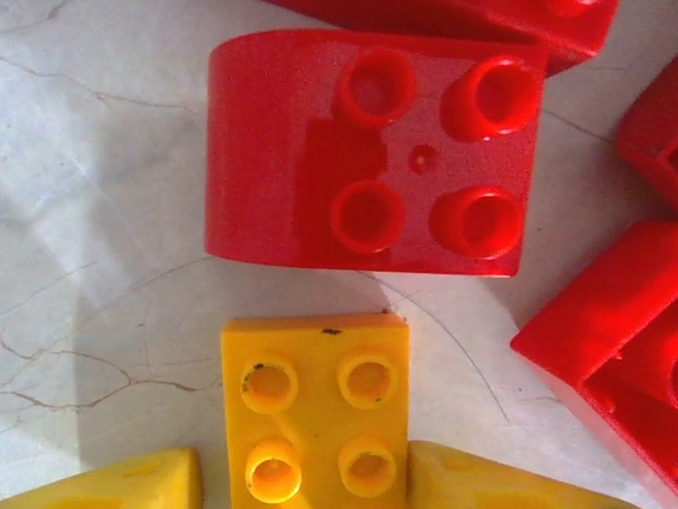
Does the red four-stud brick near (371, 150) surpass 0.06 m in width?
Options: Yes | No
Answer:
No
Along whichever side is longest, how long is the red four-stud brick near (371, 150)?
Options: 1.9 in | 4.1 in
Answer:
1.9 in
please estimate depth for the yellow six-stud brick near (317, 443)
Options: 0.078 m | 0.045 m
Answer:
0.078 m
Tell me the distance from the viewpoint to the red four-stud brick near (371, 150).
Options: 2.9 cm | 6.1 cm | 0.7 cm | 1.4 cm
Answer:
6.1 cm
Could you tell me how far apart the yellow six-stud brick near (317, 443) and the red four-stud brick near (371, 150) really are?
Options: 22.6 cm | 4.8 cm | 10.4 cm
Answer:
4.8 cm
